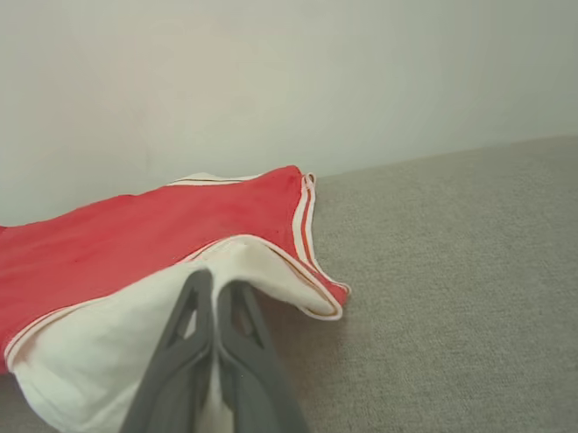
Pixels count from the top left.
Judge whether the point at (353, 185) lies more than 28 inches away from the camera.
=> No.
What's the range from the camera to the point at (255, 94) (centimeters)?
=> 52.5
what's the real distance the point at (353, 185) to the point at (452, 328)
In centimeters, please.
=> 18.6
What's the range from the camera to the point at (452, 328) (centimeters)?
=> 23.0
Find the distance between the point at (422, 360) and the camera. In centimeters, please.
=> 21.5
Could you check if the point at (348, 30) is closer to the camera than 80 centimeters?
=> Yes.
